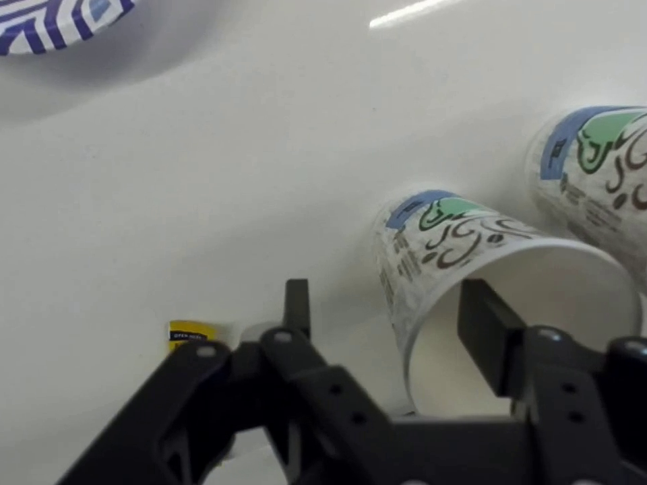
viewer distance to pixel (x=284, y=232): 0.27 m.
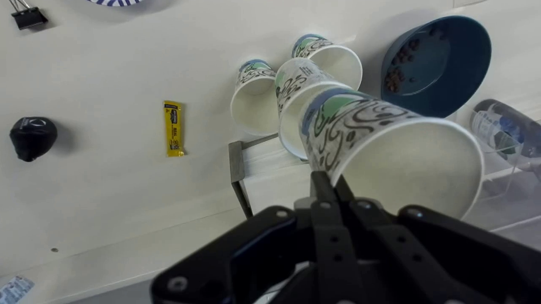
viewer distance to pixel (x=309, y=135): 0.21 m.
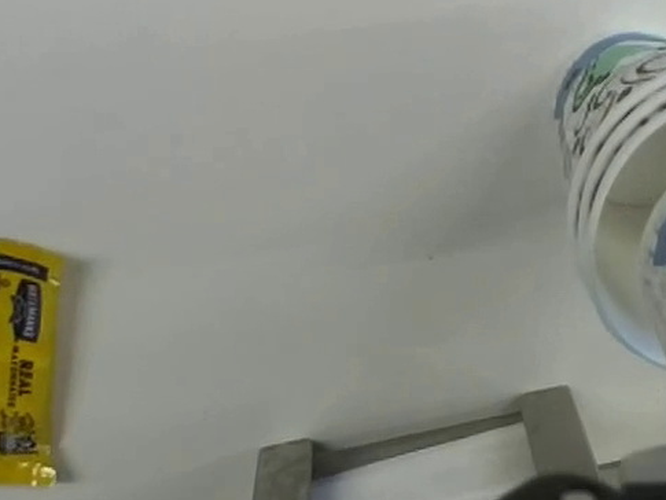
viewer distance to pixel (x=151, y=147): 0.40 m.
